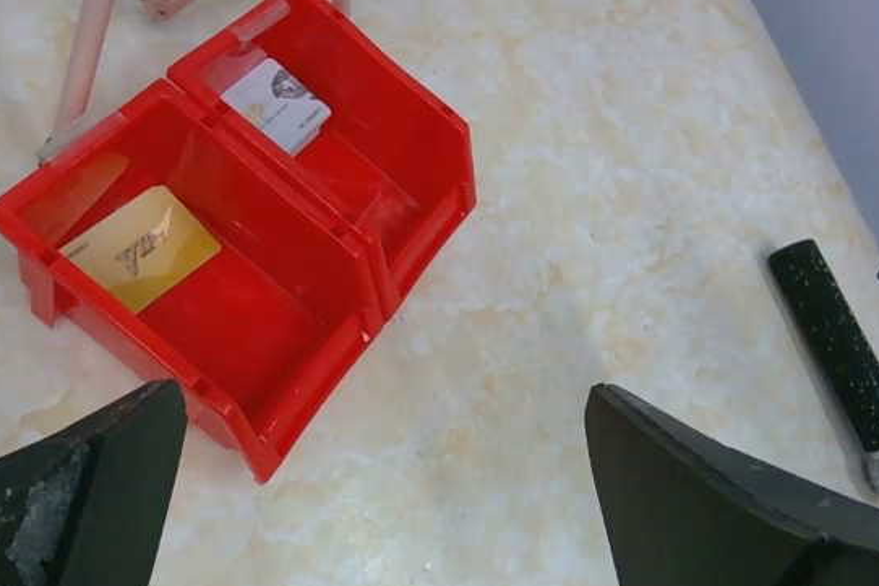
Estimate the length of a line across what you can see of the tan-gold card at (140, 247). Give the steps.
Actual span ≈ 5.5 cm
Opposite edges: (115, 213), (169, 287)
Span in the image = sqrt((169 - 115)^2 + (287 - 213)^2) = 92 px
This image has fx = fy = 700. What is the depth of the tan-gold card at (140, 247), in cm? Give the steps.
Depth = focal length * actual span / span in the image = 700 * 5.5 / 92 = 41.8 cm
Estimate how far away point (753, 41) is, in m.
0.763
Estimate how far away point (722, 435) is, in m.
0.538
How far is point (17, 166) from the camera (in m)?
0.399
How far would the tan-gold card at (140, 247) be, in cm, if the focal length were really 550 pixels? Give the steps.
Depth = focal length * actual span / span in the image = 550 * 5.5 / 92 = 32.9 cm
